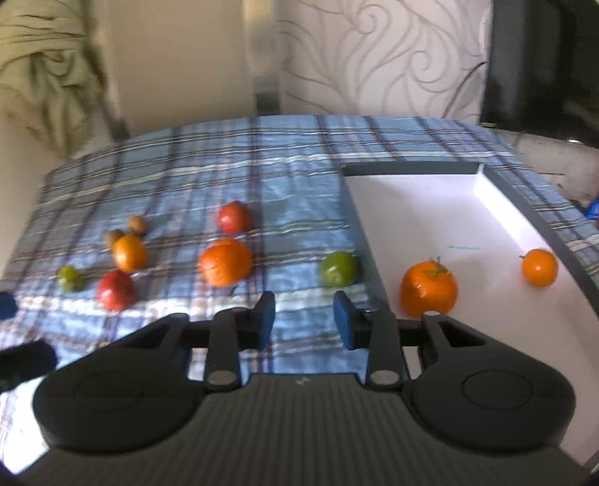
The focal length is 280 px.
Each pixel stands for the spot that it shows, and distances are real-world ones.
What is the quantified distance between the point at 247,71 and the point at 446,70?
449 millimetres

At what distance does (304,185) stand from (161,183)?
19.3 centimetres

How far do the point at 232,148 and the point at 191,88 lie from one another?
213mm

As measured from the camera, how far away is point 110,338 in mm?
166

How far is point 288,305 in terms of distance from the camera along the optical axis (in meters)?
0.19

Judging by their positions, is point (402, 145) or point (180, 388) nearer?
point (180, 388)

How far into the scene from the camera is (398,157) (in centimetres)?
36.0

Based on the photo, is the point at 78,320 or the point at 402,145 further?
the point at 402,145

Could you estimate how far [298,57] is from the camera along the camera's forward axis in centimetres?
49.3

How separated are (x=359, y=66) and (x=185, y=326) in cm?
59.8

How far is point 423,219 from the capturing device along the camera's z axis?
0.819ft

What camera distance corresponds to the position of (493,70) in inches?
16.88

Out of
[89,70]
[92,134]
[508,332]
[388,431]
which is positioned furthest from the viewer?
[92,134]

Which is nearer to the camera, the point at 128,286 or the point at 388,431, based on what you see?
the point at 388,431

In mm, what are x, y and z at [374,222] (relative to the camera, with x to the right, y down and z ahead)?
(65, -7, 249)

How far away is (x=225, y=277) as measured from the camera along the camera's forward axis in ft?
0.64

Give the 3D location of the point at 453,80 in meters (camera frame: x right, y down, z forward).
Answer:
(0.360, -0.359, 0.526)

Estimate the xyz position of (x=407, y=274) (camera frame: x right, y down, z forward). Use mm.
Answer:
(69, 30, 175)

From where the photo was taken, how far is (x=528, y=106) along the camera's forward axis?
1.579 ft

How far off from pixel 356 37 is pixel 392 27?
0.285 feet

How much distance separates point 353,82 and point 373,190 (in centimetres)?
38.6

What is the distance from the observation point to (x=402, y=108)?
0.58 metres

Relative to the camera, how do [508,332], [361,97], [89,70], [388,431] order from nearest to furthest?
[388,431], [508,332], [89,70], [361,97]
